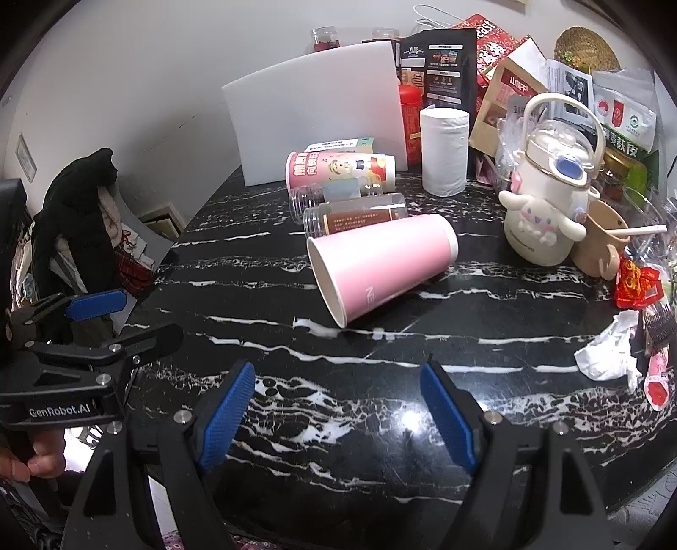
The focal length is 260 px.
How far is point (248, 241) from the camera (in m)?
0.393
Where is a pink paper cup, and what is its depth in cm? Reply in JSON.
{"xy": [367, 266], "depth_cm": 20.9}
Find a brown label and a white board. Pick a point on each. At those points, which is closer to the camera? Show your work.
Brown label: at (346, 220), depth ≈ 28.8 cm
White board: at (339, 92), depth ≈ 34.9 cm
Depths: 28.8 < 34.9
Answer: brown label
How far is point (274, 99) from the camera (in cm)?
38.3
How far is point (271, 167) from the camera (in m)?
0.493
